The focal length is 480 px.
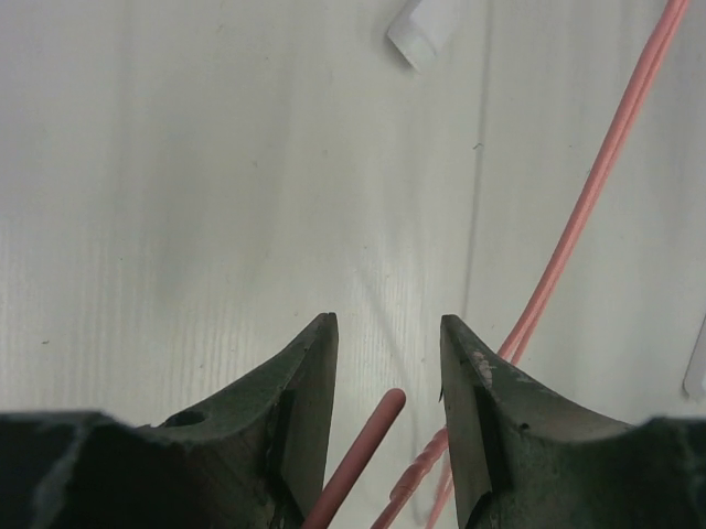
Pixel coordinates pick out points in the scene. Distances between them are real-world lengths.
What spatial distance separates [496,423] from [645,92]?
50.1 centimetres

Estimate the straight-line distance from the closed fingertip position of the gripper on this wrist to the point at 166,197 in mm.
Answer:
147

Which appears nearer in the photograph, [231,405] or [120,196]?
[231,405]

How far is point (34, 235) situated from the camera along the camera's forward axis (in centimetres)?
21.7

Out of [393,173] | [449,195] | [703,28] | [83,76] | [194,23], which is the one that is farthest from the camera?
[703,28]

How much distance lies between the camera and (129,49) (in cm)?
23.0

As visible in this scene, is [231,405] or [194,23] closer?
[231,405]

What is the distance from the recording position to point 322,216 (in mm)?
283

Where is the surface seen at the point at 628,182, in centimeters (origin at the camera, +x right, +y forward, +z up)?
(26.9, 44.2, 8.0)

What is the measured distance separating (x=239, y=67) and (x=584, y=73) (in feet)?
0.996

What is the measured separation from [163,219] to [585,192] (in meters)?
0.354

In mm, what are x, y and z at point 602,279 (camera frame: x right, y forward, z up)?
(236, 430, -14)

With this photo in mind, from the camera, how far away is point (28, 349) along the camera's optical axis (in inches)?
8.61

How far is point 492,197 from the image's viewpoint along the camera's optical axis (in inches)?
13.84

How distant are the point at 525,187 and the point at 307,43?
0.200m

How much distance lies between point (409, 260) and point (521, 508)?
261 millimetres

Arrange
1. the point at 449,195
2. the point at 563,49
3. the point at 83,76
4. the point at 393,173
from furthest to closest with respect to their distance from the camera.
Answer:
the point at 563,49 > the point at 449,195 > the point at 393,173 > the point at 83,76

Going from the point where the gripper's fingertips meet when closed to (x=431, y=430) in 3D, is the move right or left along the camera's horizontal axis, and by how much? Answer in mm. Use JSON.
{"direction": "right", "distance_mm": 45}

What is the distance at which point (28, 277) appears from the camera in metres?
0.217

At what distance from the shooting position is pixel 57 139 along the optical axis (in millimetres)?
219

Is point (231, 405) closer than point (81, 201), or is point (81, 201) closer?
point (231, 405)

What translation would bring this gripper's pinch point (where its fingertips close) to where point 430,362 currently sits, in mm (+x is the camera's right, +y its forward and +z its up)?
(44, 182, -49)

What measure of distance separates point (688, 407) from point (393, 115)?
513 millimetres

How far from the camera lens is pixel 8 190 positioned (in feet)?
0.695

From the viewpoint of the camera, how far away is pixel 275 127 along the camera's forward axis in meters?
0.266

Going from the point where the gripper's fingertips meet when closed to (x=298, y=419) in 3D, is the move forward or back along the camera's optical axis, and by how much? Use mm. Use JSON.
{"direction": "back", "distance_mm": 66}

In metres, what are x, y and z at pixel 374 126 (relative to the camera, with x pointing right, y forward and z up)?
(0.014, 0.297, 0.086)
